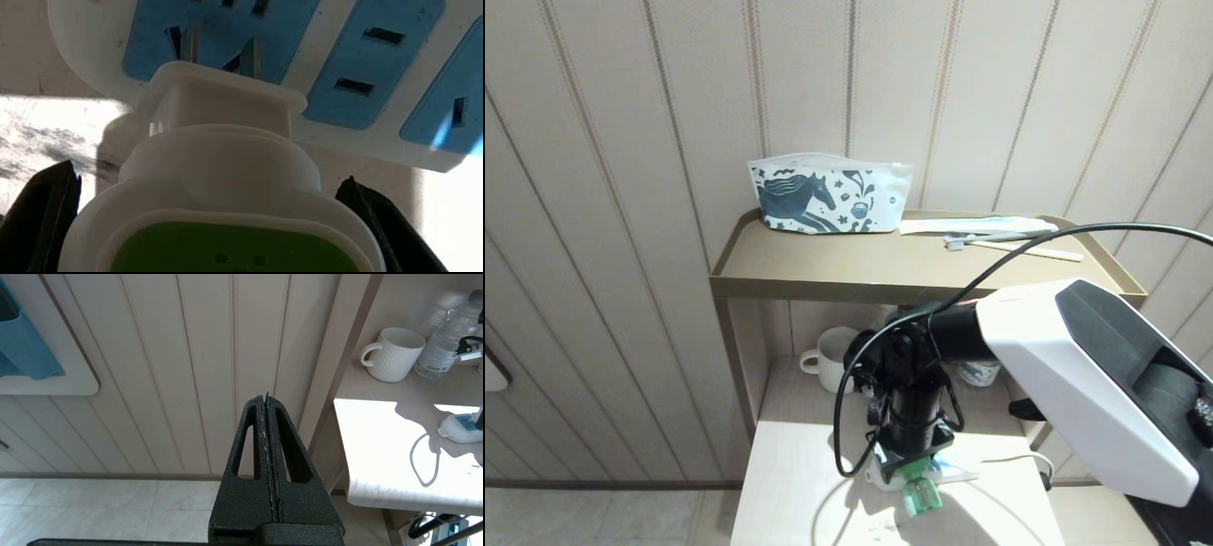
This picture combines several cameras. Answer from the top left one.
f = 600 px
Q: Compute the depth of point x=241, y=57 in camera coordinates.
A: 5.2 inches
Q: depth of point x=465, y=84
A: 5.6 inches
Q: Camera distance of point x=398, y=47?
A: 5.4 inches
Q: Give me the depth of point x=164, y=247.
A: 3.1 inches
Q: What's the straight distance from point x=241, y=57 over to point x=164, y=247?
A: 2.4 inches
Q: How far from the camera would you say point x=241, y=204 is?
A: 3.5 inches
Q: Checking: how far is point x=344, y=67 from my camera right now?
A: 5.4 inches
